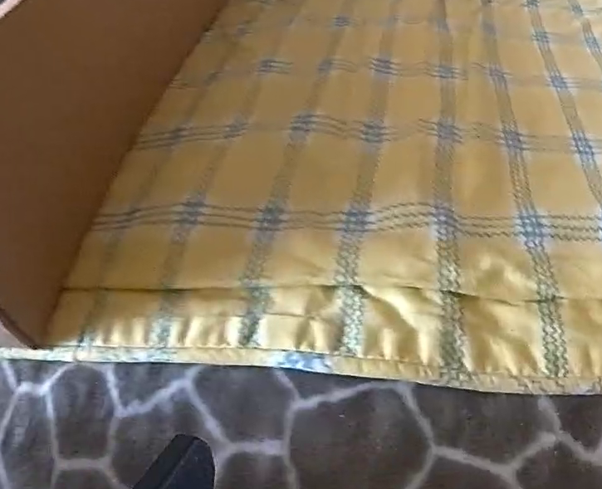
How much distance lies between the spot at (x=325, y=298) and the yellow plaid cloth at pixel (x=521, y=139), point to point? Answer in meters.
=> The distance is about 0.100m.
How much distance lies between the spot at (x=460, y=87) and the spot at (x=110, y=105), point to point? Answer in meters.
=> The distance is about 0.147m.
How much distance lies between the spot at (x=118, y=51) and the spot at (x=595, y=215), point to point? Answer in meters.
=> The distance is about 0.196m.
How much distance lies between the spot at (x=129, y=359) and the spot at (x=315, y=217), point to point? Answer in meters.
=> The distance is about 0.074m.
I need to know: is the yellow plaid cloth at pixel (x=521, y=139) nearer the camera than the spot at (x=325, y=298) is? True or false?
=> False
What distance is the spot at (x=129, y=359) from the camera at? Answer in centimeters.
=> 14.7cm.
